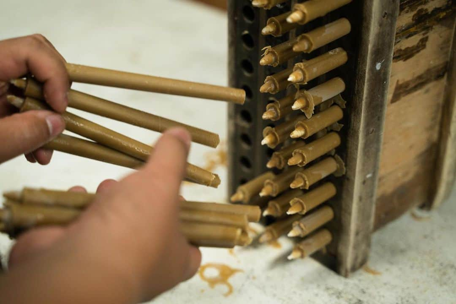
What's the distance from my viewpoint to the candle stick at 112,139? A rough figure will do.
It's about 78 cm away.
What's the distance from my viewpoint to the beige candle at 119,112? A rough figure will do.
It's about 78 cm away.
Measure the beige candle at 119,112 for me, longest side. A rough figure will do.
around 20 cm
